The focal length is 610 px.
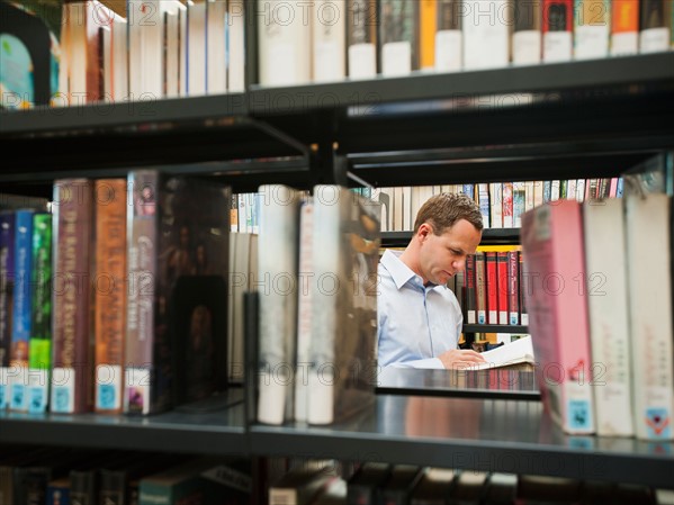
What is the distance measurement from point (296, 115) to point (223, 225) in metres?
0.25

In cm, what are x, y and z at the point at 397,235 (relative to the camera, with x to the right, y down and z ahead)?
(32, -9, 319)

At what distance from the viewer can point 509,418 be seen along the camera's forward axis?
83 cm

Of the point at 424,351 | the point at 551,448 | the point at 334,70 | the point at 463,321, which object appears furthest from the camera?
the point at 463,321

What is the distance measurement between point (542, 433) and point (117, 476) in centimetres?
61

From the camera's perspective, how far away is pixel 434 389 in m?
1.03

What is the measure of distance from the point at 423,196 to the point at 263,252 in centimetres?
260

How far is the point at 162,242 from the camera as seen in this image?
841 mm

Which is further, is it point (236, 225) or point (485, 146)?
point (236, 225)

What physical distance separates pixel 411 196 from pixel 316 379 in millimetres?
2581

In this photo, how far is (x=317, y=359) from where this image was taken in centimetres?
76

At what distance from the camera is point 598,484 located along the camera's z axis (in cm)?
84

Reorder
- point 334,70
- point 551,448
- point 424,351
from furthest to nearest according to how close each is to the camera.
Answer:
1. point 424,351
2. point 334,70
3. point 551,448

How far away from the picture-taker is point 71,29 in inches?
39.0

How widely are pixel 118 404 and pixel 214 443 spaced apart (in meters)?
0.17

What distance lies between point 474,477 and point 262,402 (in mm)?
345

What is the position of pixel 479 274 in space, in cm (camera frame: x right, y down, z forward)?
(73, 12, 311)

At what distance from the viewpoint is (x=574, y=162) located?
1.03 metres

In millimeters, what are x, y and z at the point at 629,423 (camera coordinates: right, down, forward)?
(343, 200, 710)

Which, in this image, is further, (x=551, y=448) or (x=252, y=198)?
(x=252, y=198)

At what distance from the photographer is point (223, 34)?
917 mm

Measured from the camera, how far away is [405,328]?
8.44 ft
